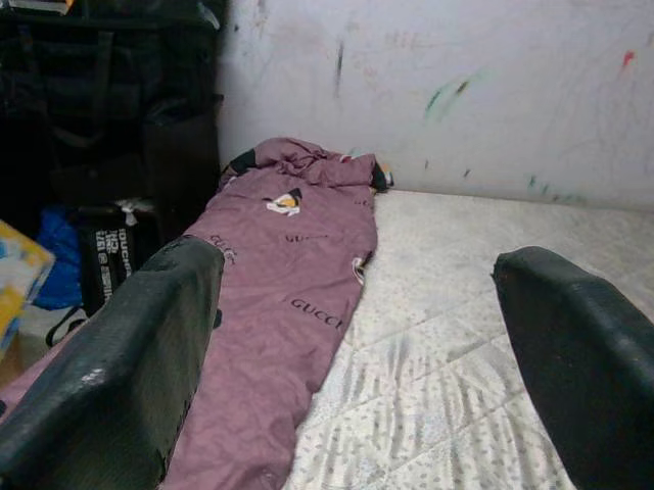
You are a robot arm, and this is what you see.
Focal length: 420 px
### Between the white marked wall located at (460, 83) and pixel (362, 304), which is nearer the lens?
Pixel (362, 304)

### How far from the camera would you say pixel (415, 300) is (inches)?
Around 30.1 inches

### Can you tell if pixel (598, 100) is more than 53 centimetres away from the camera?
Yes

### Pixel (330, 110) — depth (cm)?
Around 123.8 centimetres

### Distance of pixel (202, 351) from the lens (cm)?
Around 8.8 centimetres

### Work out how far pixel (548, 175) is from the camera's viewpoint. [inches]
Around 46.6 inches

